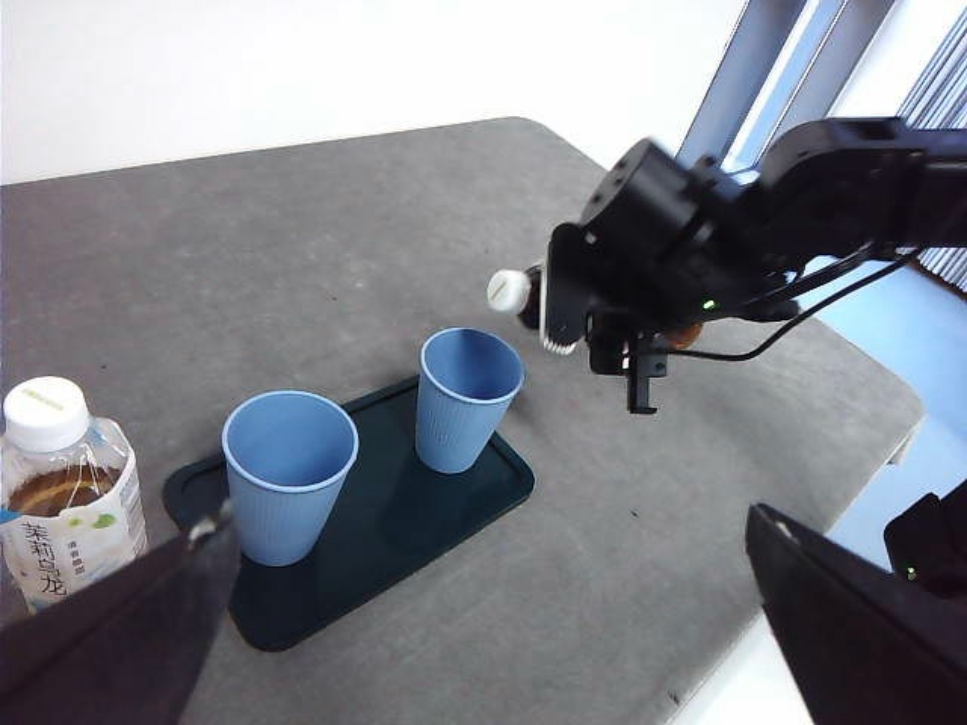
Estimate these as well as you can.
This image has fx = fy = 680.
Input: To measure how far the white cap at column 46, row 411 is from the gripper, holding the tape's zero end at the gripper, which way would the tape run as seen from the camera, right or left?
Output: Left.
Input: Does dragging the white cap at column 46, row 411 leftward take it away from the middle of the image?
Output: Yes.
